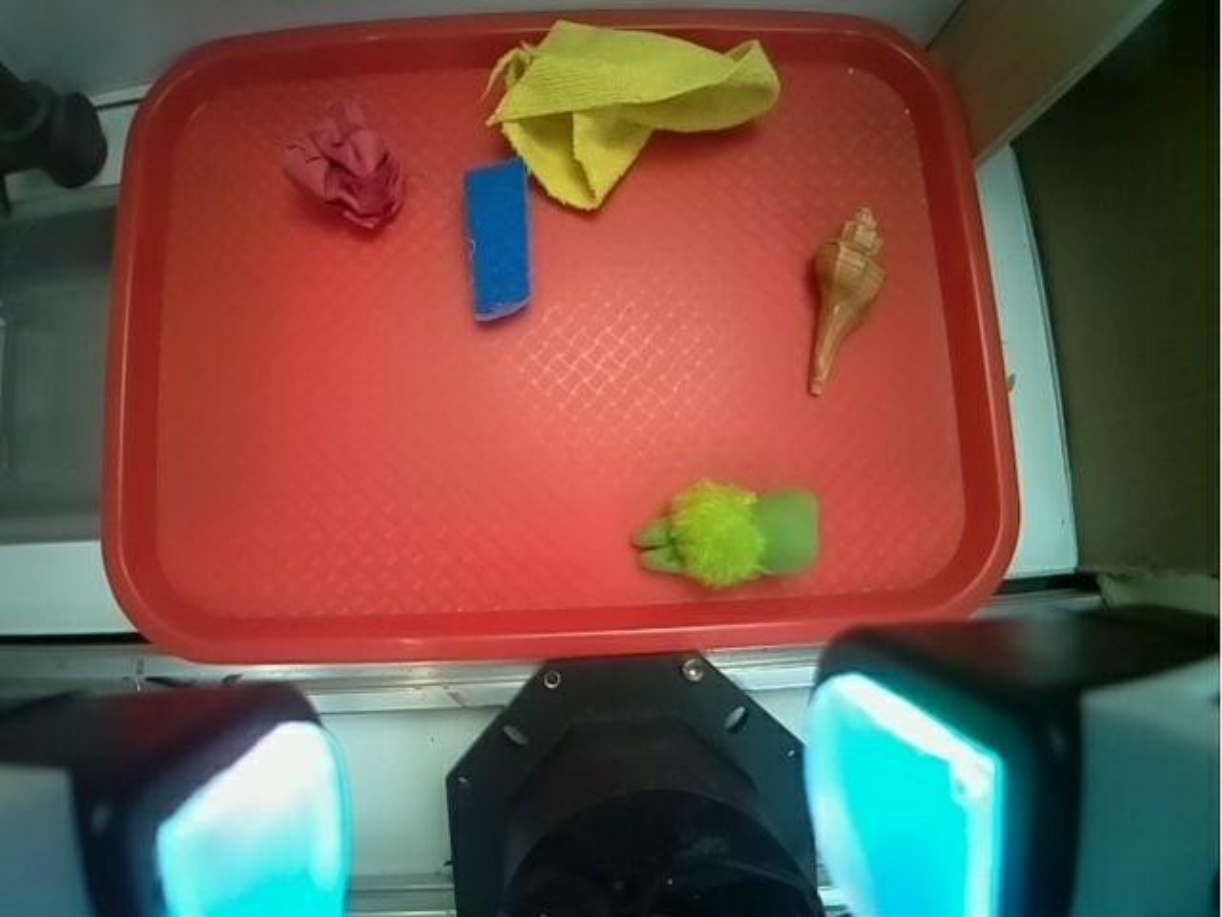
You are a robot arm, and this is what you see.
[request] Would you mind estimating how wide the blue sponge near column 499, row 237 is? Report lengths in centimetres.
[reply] 2.6 centimetres.
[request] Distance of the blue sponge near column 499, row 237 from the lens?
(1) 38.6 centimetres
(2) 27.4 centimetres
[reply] 2
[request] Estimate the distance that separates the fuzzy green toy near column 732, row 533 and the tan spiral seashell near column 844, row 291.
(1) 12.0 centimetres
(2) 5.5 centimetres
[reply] 1
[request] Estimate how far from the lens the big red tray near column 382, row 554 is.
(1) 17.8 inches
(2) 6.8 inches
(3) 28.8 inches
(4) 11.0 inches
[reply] 4
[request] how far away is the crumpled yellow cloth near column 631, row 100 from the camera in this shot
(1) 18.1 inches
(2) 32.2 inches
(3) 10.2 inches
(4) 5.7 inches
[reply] 3
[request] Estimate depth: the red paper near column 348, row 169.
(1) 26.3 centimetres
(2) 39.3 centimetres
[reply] 1
